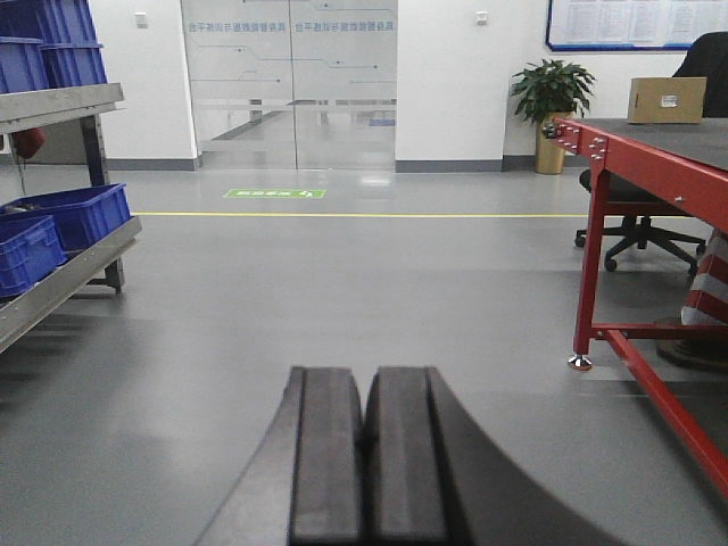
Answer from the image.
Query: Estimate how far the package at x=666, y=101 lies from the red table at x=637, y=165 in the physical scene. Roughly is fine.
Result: About 60 centimeters.
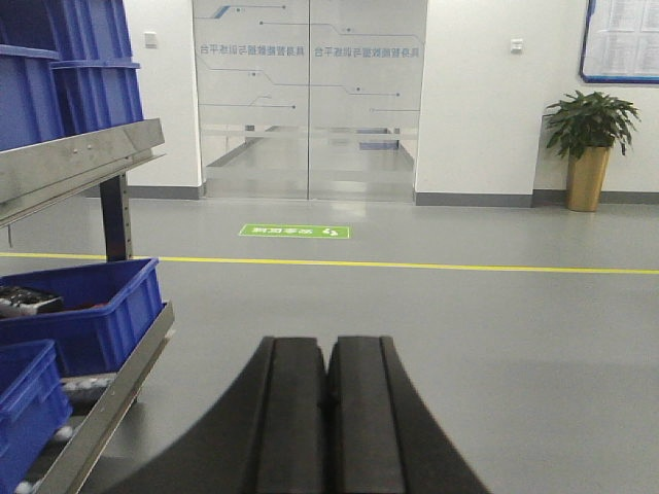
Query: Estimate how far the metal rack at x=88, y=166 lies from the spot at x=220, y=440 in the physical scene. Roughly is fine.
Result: About 99 centimeters.
